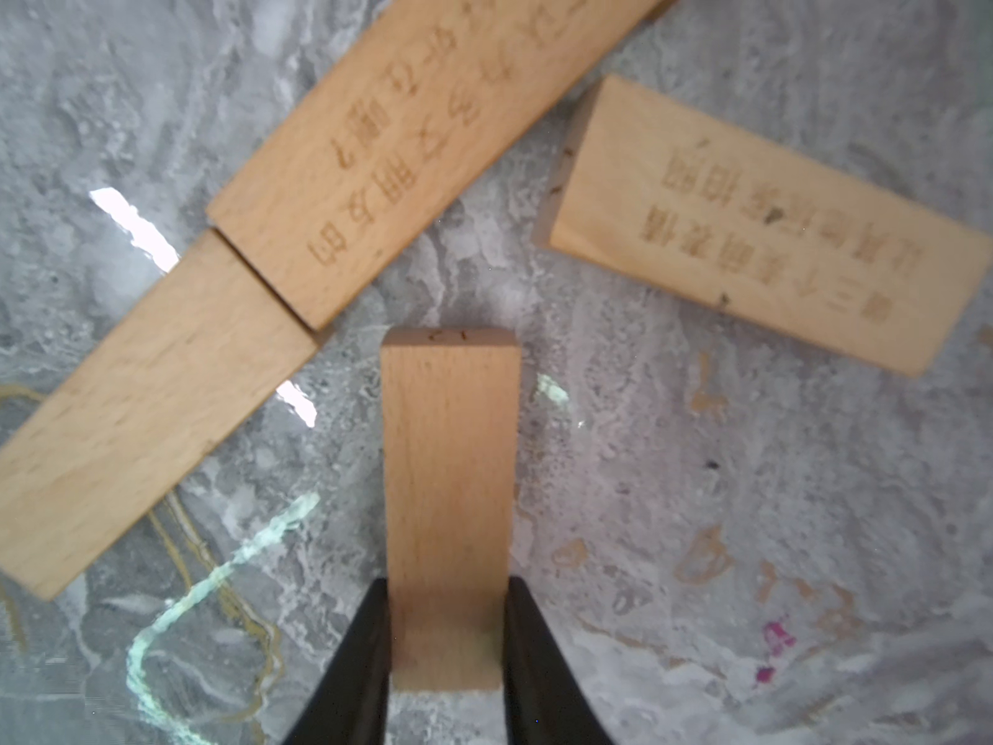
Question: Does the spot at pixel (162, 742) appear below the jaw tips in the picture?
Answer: Yes.

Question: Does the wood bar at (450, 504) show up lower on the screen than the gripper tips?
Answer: No.

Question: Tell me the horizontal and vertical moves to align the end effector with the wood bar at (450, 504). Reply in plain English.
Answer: About 0.001 m to the right and 0.030 m up.

